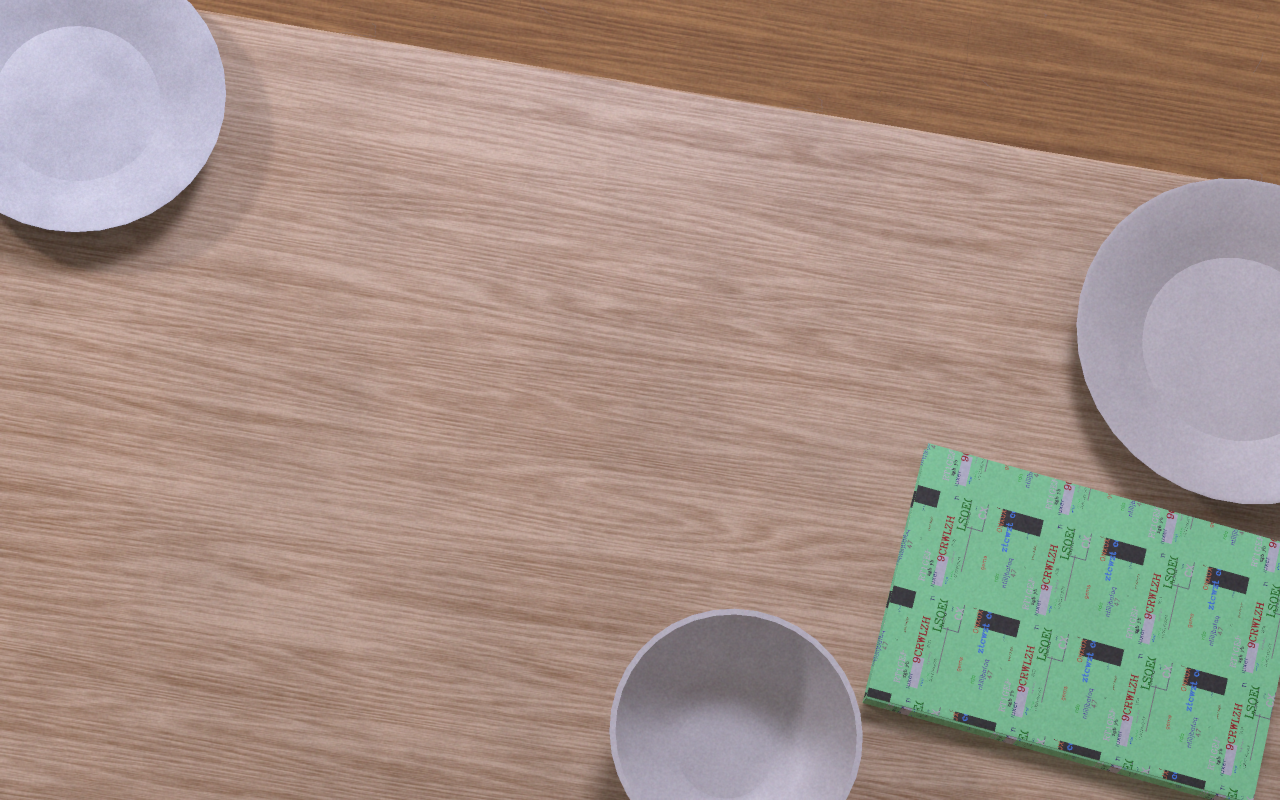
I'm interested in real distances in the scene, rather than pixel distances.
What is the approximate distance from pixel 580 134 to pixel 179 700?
373mm

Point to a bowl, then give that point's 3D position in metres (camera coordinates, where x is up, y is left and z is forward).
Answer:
(735, 714), at (-0.161, -0.049, 2.032)

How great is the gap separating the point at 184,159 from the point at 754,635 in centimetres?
38.8

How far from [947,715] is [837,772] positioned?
0.234 feet

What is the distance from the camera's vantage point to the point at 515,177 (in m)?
2.107

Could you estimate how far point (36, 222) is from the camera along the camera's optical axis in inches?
80.64

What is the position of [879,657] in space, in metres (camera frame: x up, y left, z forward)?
(-0.132, -0.123, 2.041)

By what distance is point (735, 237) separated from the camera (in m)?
2.112

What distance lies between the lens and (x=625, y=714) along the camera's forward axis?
2002mm

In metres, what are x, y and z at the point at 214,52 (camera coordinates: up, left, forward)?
(0.183, 0.224, 2.086)

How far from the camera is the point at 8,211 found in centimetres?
204.8

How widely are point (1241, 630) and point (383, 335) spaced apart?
47.3 cm

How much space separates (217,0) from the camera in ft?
9.194

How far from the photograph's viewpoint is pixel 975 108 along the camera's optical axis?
111.94 inches

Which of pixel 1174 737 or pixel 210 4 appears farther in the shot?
pixel 210 4

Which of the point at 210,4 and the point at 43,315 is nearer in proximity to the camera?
the point at 43,315

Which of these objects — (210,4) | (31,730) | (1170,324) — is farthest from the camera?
(210,4)

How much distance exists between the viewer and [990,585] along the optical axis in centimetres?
205.9
